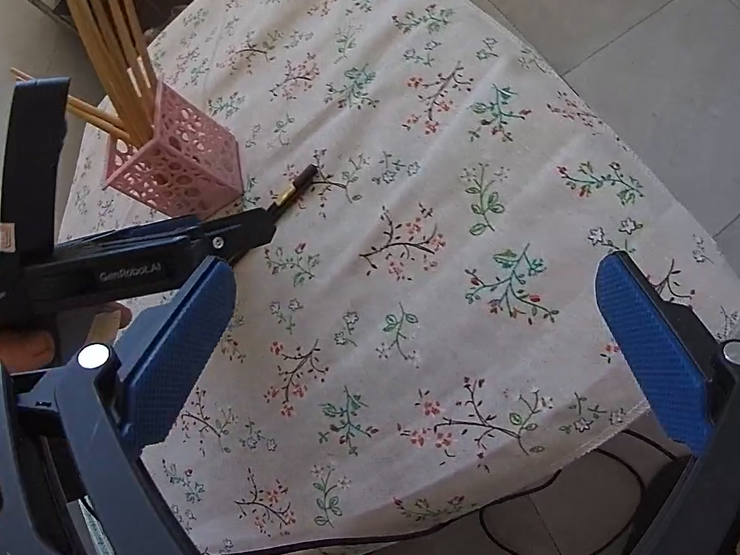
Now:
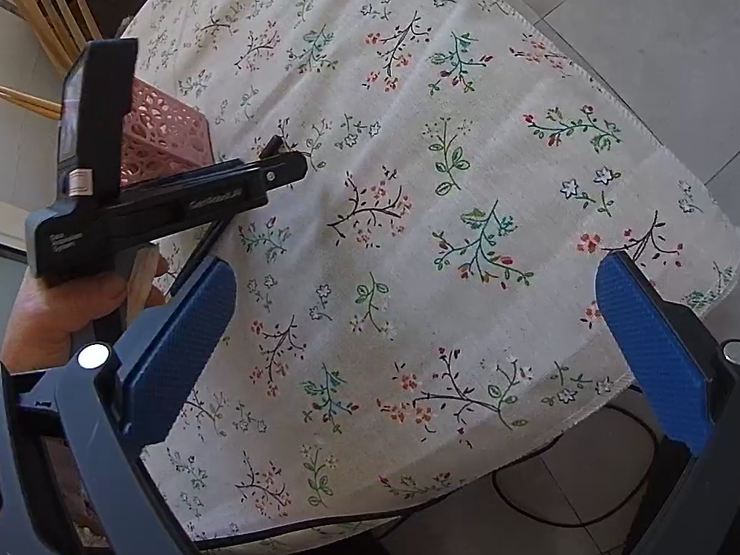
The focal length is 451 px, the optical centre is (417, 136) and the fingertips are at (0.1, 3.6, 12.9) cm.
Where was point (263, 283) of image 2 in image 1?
[287, 306]
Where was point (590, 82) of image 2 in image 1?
[617, 141]
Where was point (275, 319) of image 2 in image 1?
[298, 342]
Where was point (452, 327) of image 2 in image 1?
[478, 358]
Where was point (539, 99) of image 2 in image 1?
[572, 153]
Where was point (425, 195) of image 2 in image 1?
[459, 234]
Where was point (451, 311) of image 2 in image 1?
[478, 342]
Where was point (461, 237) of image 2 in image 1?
[493, 275]
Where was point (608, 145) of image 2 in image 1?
[632, 199]
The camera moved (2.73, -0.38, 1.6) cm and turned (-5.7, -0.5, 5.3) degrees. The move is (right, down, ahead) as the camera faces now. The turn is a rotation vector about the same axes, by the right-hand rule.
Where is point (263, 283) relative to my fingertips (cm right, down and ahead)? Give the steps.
In image 1: (287, 306)
Lens distortion: too large to triangulate
Estimated depth ≈ 28.1 cm
Right of the camera ≈ -10.4 cm
Down from the camera ≈ 10.0 cm
Offset = (right, down, depth) − fingertips = (-10.4, 10.0, 28.1) − (0.1, 3.6, 12.9) = (-10.5, 6.4, 15.2) cm
Between the fingers? no
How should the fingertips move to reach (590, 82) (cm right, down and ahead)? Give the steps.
In image 1: (617, 141)
Lens distortion: too large to triangulate
Estimated depth ≈ 24.7 cm
Right of the camera ≈ 10.1 cm
Down from the camera ≈ -3.1 cm
Offset = (right, down, depth) − fingertips = (10.1, -3.1, 24.7) − (0.1, 3.6, 12.9) = (10.0, -6.7, 11.8) cm
Between the fingers? no
